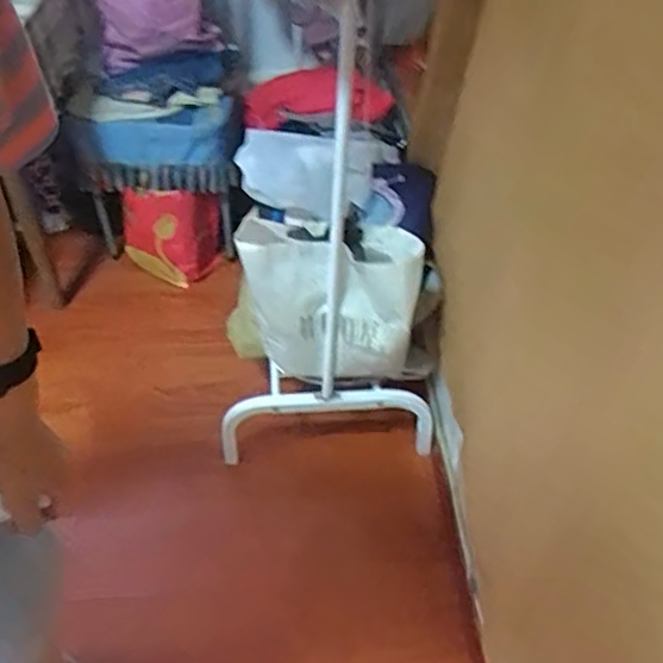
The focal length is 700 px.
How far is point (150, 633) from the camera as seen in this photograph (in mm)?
1183

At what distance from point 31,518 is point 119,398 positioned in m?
0.936

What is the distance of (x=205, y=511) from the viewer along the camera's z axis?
1.359 m

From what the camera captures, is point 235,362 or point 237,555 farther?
point 235,362

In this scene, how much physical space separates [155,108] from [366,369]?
76.6cm

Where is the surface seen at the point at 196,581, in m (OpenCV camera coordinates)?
(-0.243, 0.452, 1.260)

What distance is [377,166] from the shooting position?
4.250 feet

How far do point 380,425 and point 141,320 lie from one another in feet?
2.239

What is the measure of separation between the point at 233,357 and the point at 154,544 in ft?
1.506

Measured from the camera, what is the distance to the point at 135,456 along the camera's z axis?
142.3 centimetres

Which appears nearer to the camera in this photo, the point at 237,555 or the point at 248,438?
the point at 237,555

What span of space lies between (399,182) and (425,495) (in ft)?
1.928

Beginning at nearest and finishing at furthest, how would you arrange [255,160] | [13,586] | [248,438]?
[13,586] < [255,160] < [248,438]

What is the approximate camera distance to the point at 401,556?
126.5cm

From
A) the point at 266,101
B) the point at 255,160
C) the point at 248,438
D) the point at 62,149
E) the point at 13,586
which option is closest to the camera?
the point at 13,586

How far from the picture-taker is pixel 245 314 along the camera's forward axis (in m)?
1.365

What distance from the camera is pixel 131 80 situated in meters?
1.524

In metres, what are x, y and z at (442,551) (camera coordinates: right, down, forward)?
(0.199, 0.396, 1.252)

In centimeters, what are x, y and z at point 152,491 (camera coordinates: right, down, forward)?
(-35.2, 31.4, 137.4)

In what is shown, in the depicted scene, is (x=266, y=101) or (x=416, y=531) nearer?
(x=416, y=531)

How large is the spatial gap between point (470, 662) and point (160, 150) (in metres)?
1.199

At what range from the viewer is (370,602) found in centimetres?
122.4

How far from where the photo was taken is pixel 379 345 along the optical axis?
3.801ft
